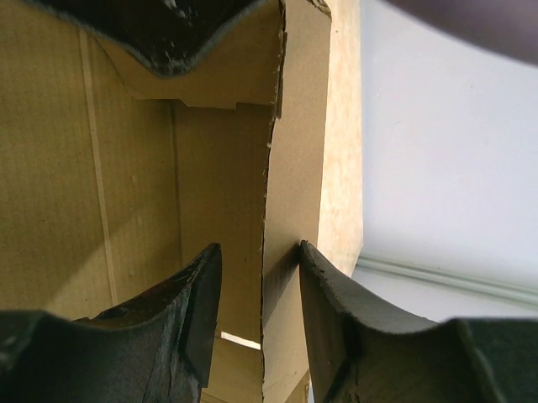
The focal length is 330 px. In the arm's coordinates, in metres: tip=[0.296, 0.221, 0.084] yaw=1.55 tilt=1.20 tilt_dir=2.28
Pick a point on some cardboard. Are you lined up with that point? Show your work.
Cardboard: pixel (131, 168)
Going straight down, the gripper lands at: (145, 227)
Gap right in the image ≈ -0.007 m
Gap up in the image ≈ 0.033 m
Image right, in the arm's axes = (cos(yaw), sin(yaw)) = (cos(1.55), sin(1.55)) = (0.021, 1.000)
Image up, in the arm's axes = (-sin(yaw), cos(yaw)) = (-1.000, 0.021)
Move = gap right × image right + gap up × image up = -0.007 × (0.021, 1.000) + 0.033 × (-1.000, 0.021) = (-0.033, -0.006) m
Goal = tip + move = (0.296, 0.221) + (-0.033, -0.006) = (0.263, 0.215) m
Distance to move = √((-0.033)² + (-0.006)²) = 0.034 m
Lined up (within 0.02 m)? 0.034 ≥ 0.02, so no
